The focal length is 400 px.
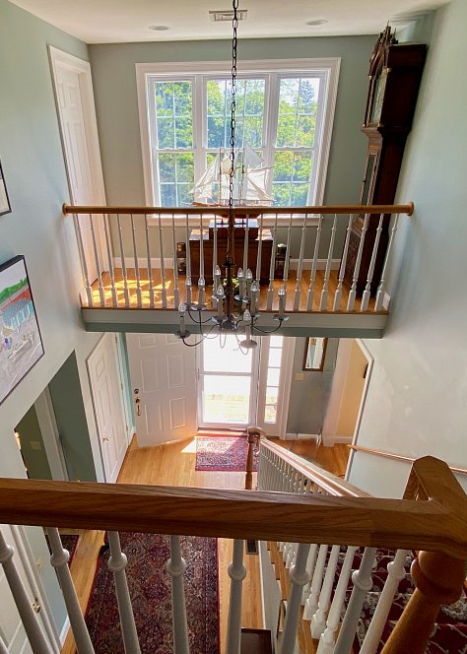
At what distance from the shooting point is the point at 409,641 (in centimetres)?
65

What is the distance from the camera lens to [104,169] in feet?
15.1

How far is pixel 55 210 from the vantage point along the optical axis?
3283 mm

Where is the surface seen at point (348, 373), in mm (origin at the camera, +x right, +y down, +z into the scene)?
(1568, 642, 5418)

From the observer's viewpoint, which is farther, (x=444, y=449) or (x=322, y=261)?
(x=322, y=261)

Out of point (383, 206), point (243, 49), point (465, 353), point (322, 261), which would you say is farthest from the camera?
point (322, 261)

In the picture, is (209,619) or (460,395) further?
(209,619)

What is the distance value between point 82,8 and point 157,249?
8.21 ft

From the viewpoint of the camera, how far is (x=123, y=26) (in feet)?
11.2

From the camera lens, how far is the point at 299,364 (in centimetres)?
548

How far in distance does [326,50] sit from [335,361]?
141 inches

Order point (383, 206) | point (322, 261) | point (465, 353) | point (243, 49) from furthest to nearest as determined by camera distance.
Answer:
point (322, 261) → point (243, 49) → point (383, 206) → point (465, 353)

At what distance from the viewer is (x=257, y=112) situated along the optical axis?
4459 mm

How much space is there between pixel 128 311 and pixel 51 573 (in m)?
2.29

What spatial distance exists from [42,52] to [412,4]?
2793 millimetres

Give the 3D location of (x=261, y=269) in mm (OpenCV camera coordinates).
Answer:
(313, -642, 4437)

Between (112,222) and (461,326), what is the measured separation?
3998 millimetres

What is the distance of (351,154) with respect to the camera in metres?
4.47

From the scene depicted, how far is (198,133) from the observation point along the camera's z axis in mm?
4549

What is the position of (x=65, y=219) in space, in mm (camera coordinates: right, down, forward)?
(-1460, -936, 3443)

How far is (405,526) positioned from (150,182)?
471 cm

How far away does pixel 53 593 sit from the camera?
10.6ft

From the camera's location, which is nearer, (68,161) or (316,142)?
(68,161)
